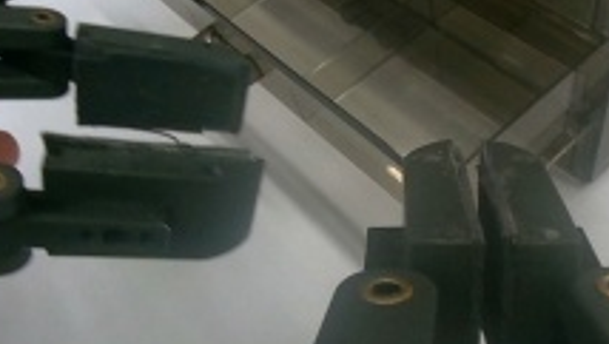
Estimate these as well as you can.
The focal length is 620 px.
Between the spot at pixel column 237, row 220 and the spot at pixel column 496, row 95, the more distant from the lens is the spot at pixel column 496, row 95.
